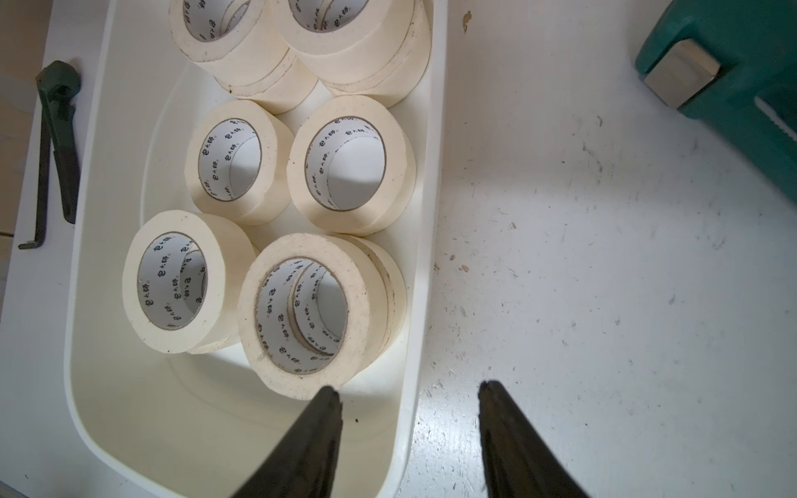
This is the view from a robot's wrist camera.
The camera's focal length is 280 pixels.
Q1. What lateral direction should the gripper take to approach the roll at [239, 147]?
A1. left

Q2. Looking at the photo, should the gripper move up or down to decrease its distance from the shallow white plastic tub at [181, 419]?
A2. down

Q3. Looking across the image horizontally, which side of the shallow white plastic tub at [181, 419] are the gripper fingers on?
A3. right

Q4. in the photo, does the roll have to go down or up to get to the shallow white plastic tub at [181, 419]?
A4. down

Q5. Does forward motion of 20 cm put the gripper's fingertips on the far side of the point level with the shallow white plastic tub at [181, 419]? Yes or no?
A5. yes

